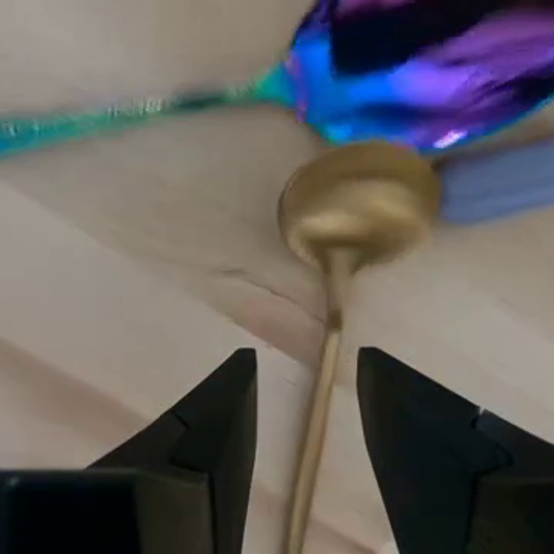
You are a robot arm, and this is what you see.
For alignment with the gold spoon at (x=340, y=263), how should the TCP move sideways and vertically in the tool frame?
Right 0.8 centimetres; up 1.5 centimetres
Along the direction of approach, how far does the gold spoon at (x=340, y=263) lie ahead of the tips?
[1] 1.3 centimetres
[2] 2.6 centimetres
2
